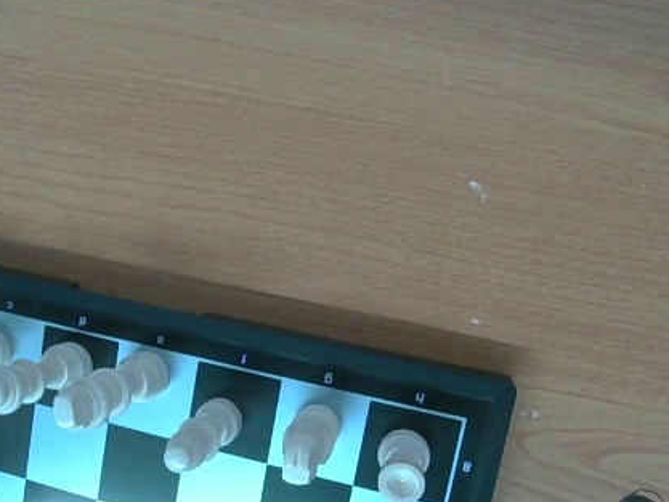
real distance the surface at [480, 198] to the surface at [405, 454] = 3.6 inches
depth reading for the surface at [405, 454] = 7.7 inches
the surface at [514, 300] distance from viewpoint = 8.7 inches
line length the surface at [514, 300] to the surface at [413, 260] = 1.5 inches
